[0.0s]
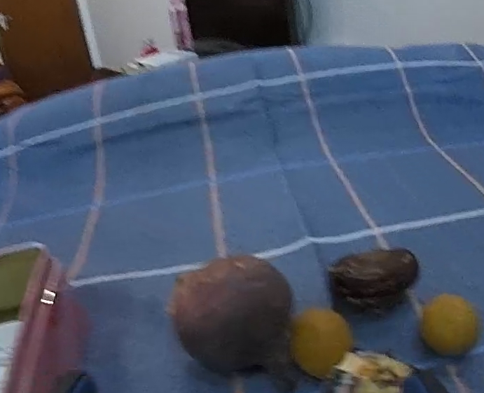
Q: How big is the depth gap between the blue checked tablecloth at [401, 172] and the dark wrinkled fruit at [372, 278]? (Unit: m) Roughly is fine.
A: About 0.11 metres
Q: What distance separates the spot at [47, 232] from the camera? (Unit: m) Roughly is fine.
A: About 0.29 metres
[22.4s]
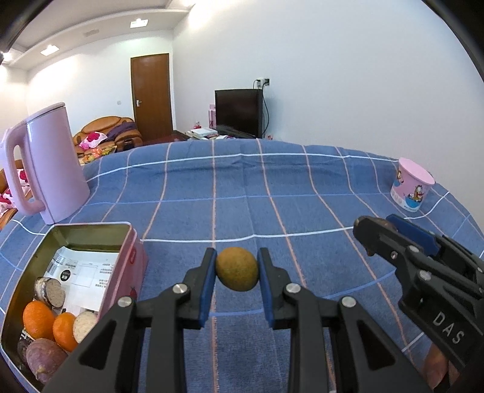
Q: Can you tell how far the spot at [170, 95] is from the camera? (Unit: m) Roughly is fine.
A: About 3.44 metres
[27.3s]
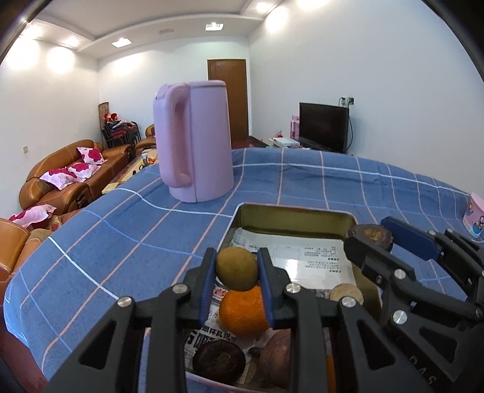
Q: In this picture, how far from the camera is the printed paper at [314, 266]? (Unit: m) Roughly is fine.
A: About 0.19 metres
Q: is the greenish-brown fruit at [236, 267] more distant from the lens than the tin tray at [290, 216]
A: No
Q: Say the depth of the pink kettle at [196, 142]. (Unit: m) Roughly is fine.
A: About 0.28 metres
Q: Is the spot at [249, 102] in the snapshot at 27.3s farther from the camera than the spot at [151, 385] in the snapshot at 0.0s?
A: Yes
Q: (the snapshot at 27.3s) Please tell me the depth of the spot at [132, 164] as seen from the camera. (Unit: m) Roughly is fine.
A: About 1.79 metres
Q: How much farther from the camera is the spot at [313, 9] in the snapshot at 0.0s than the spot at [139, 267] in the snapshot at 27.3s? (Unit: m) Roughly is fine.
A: 1.36 metres
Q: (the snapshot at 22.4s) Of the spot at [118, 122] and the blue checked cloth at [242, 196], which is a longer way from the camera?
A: The spot at [118, 122]
